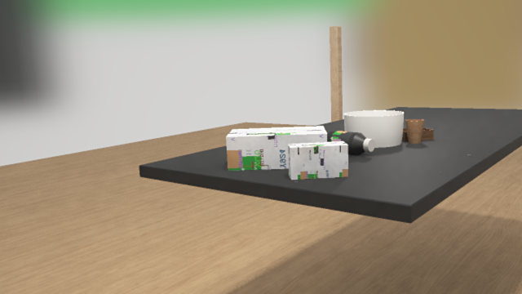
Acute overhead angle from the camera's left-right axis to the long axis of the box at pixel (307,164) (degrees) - 3 degrees
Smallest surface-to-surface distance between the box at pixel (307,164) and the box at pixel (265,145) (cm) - 5.4 cm
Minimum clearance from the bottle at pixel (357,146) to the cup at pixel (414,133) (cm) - 18.4 cm
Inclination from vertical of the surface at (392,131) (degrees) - 4 degrees
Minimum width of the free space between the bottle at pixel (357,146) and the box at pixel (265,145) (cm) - 3.5 cm
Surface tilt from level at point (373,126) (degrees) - 88 degrees
